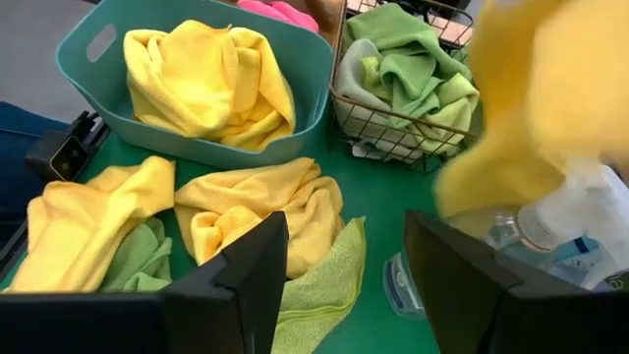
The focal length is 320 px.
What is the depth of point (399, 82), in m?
0.429
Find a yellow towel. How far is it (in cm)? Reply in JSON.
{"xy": [210, 89], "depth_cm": 36.2}
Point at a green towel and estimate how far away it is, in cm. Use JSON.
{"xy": [319, 295], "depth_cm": 32.3}
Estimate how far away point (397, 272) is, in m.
0.353
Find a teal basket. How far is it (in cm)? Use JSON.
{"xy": [302, 50], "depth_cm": 43.7}
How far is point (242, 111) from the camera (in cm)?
39.3
